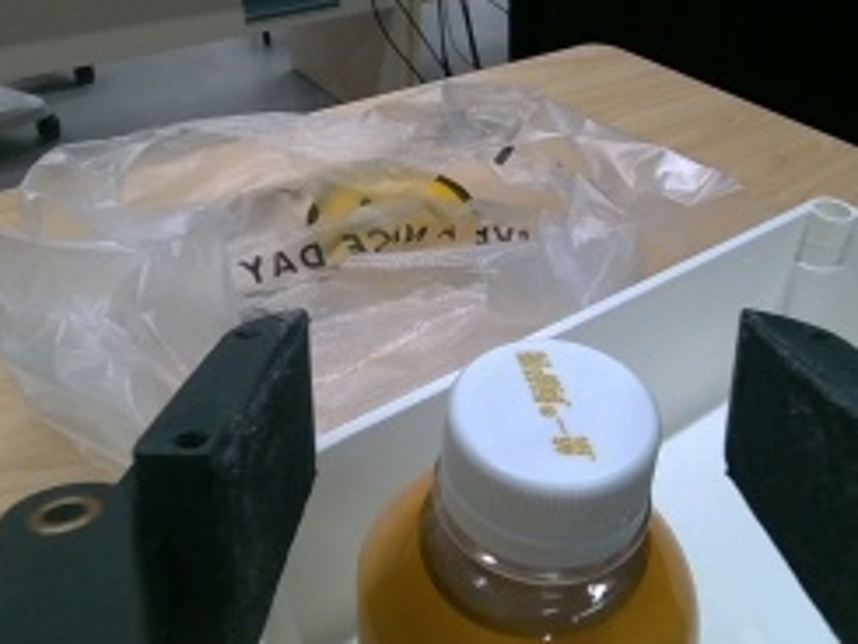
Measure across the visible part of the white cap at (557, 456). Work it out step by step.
Real span ≈ 2.3 cm
Edge pixels: (445, 441), (653, 469)
Apparent span = √((653 − 445)² + (469 − 441)²) = 210 px
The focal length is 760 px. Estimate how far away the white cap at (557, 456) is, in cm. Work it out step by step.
Depth = focal length × real span / apparent span = 760 × 2.3 / 210 = 8.3 cm
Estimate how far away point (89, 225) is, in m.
0.299
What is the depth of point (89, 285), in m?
0.265
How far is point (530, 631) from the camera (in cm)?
10.7
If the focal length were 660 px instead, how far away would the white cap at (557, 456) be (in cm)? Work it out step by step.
Depth = focal length × real span / apparent span = 660 × 2.3 / 210 = 7.2 cm
